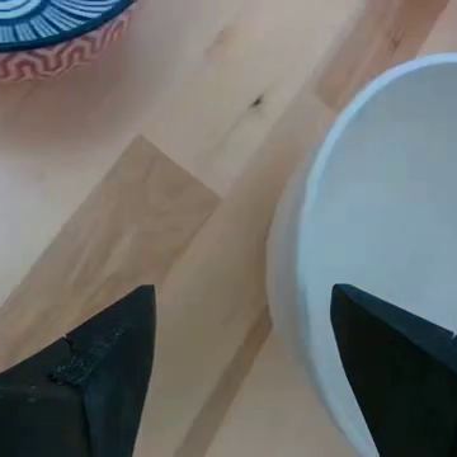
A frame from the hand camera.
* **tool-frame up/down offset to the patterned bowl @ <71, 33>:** 7.0cm up
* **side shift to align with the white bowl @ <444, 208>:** 10.0cm to the right
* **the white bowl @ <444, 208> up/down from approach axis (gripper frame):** 0.1cm up
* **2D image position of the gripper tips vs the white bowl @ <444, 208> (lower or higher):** lower
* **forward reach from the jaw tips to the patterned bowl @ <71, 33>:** 4.7cm
